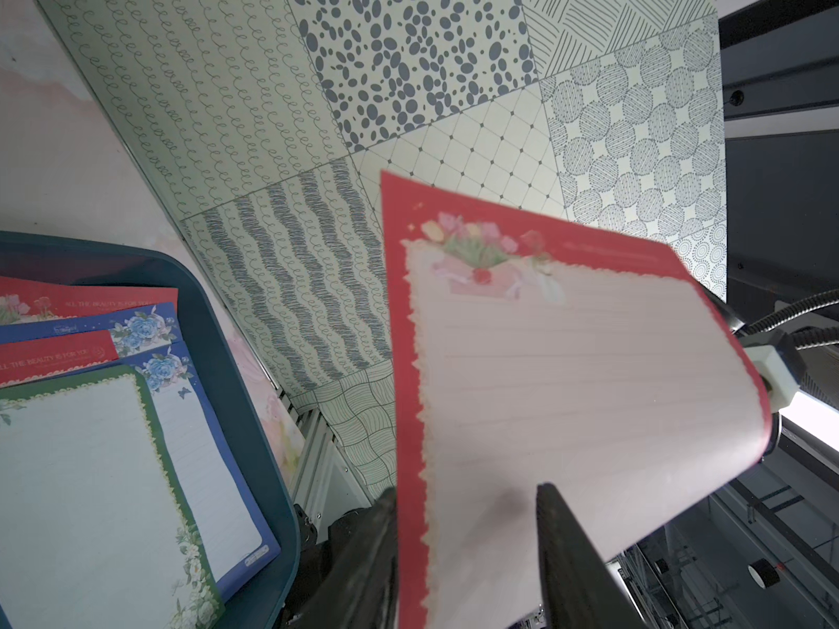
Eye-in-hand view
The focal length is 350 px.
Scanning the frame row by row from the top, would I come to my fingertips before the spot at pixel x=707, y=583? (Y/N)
Y

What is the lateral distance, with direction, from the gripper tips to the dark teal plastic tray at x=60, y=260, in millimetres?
320 mm to the left

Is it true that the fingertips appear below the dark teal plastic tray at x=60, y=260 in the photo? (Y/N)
Y

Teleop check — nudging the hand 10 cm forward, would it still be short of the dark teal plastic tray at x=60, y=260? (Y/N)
Y

